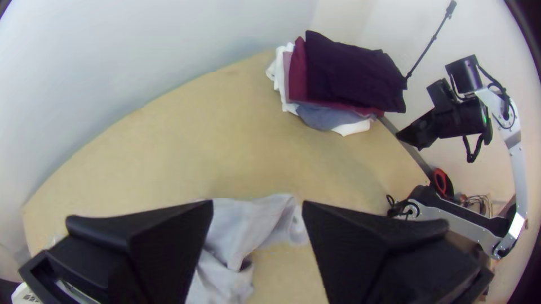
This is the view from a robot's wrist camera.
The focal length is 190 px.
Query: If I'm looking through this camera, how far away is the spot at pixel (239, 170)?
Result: 41.9 centimeters
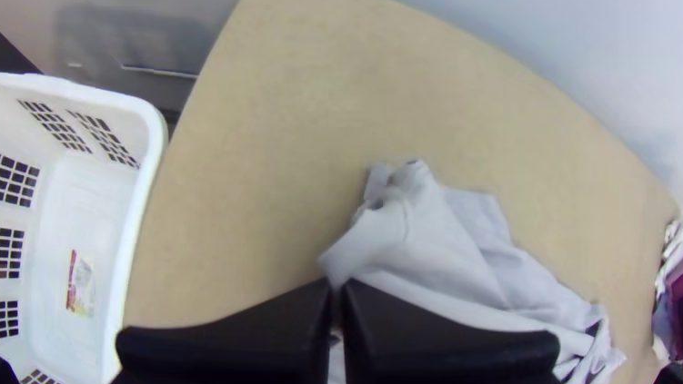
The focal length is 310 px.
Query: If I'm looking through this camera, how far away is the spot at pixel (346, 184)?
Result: 29.4 centimeters
